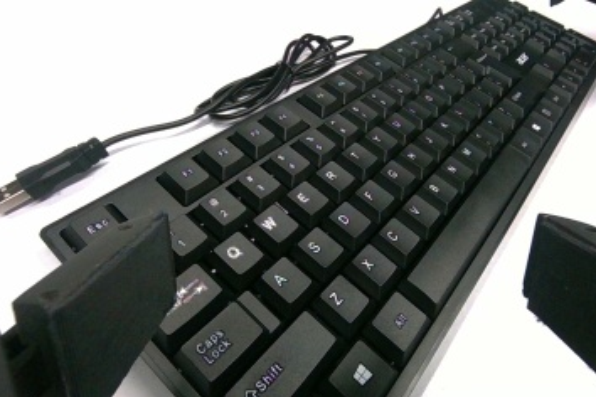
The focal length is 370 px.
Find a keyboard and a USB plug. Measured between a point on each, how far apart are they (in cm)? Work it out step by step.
Keyboard: at (342, 204), depth ≈ 15.2 cm
USB plug: at (39, 180), depth ≈ 14.7 cm
Offset across the image ≈ 12.4 cm
Depth offset = 15.2 - 14.7 = 0.5 cm
Straight-line distance = √(offset across the image² + depth offset²) = √(12.4² + 0.5²) = 12.4 cm
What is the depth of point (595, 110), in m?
0.283
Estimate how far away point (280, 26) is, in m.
0.282
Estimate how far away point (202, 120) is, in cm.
19.9
